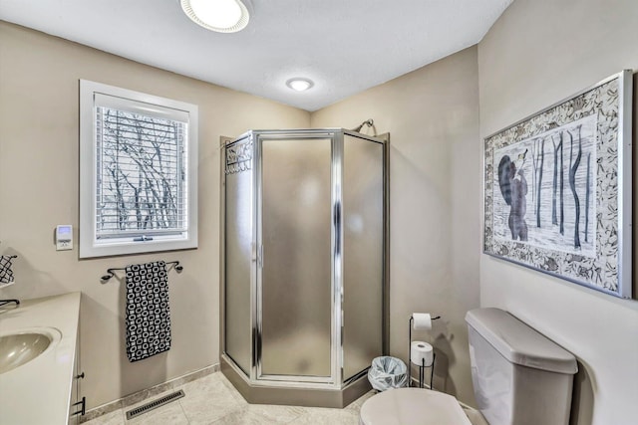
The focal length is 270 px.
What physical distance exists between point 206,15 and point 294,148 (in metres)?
0.89

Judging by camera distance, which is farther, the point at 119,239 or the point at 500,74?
the point at 119,239

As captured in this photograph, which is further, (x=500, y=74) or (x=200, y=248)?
(x=200, y=248)

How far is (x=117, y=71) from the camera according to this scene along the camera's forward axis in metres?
1.86

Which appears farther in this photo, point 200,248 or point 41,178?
point 200,248

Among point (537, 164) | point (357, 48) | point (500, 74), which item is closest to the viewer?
point (537, 164)

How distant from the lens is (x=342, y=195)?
1937mm

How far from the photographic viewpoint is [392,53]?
184 centimetres

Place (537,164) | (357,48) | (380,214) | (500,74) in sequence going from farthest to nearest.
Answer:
(380,214)
(357,48)
(500,74)
(537,164)

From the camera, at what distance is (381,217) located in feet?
7.25

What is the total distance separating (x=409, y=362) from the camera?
2.06m

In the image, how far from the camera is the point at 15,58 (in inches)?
61.2

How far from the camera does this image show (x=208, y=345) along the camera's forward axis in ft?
7.49

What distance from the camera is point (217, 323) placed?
2332 millimetres

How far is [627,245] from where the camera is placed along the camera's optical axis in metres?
0.83

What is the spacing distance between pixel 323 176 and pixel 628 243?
1487mm

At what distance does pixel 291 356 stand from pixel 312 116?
2324 mm

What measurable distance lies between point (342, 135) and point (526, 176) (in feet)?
3.62

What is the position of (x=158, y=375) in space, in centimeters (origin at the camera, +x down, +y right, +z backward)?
(121, -120, -204)

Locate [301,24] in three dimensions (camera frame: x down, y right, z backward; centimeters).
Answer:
(-107, -10, -156)

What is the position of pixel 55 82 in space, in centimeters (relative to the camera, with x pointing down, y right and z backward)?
(-79, -160, -166)

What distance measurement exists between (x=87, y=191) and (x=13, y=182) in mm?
319

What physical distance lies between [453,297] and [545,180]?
99 centimetres
